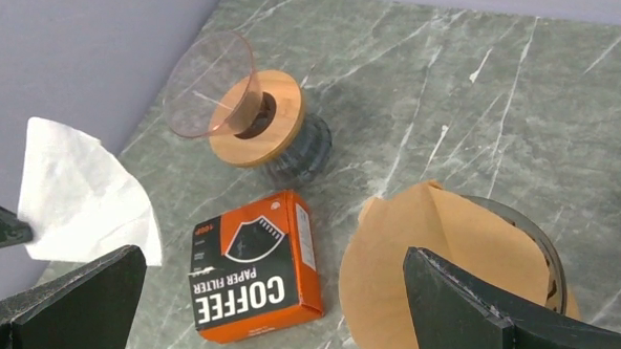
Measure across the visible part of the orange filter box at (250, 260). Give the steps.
Physical size ≈ 14.3 cm
Edges: (243, 206), (261, 333)
Apparent size = sqrt((261 - 243)^2 + (333 - 206)^2) = 128 px
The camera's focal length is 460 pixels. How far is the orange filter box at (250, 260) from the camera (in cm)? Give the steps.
Depth = focal length * physical size / apparent size = 460 * 14.3 / 128 = 51.4 cm
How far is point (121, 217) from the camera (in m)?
0.374
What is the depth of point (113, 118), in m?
0.777
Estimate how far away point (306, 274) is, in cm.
47.9
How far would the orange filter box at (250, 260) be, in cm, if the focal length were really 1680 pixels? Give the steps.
Depth = focal length * physical size / apparent size = 1680 * 14.3 / 128 = 187.7 cm
